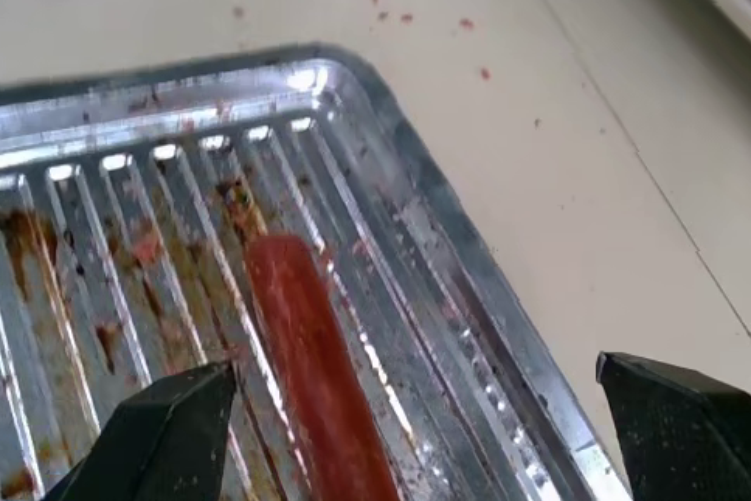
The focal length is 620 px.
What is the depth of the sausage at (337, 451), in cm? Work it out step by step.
Physical size ~ 1.7 cm
Edge pixels: (306, 461), (380, 439)
Size in the image = sqrt((380 - 306)**2 + (461 - 439)**2) = 77 px
Distance from the camera = focal length * physical size / size in the image = 620 * 1.7 / 77 = 13.7 cm
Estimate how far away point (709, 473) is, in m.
0.070
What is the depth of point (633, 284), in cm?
17.9
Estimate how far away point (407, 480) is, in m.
0.138
